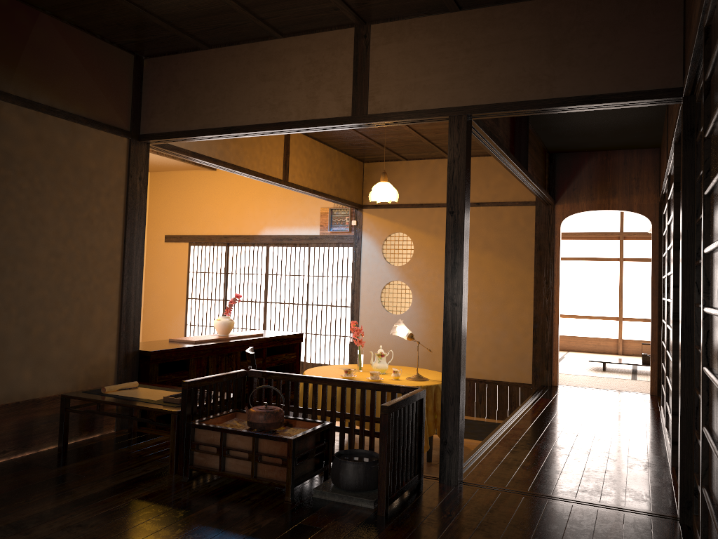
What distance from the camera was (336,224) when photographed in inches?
317

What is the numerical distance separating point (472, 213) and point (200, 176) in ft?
13.3

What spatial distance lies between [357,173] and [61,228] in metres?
4.45

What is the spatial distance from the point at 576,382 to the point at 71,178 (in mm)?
5744

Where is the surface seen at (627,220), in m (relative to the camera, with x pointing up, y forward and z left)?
(0.72, 14.47, -6.25)

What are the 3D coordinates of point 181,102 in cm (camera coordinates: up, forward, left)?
(102, 425, 121)

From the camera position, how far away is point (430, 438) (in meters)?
5.28

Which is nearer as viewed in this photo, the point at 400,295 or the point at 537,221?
the point at 537,221

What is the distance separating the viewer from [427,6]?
11.3ft

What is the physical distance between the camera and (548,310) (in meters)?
6.91

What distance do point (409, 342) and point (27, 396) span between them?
469cm

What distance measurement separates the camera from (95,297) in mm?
4057

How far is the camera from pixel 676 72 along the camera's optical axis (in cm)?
300

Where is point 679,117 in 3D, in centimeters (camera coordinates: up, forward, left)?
(72, 333, -171)

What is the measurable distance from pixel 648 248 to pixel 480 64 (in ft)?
40.7

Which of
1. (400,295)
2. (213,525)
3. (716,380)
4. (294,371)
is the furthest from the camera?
(400,295)

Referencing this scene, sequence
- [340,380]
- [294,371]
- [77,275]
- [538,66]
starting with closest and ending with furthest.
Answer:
[538,66], [340,380], [77,275], [294,371]

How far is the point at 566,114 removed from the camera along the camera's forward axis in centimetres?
542

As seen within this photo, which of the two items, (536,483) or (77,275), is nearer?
(536,483)

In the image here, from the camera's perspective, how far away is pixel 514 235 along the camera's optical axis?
280 inches

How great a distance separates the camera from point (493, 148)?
4237mm

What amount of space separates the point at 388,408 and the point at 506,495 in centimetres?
87

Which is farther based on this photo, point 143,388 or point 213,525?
point 143,388
